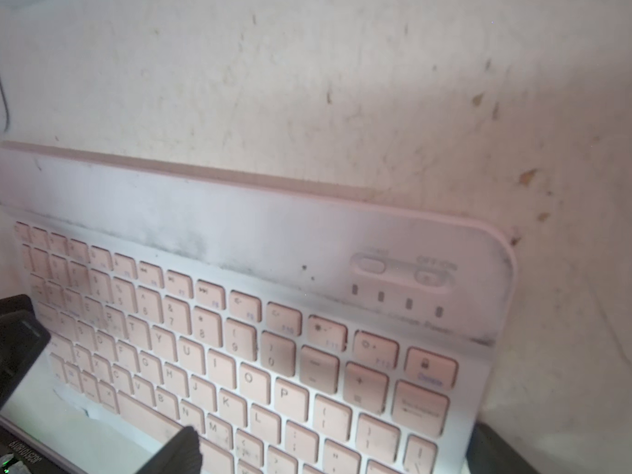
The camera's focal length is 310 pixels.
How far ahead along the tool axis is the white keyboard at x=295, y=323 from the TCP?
28 millimeters forward.
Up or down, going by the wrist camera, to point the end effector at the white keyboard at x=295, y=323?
Up, in the image.
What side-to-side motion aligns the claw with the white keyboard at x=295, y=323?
My estimate is 15 millimeters to the left.
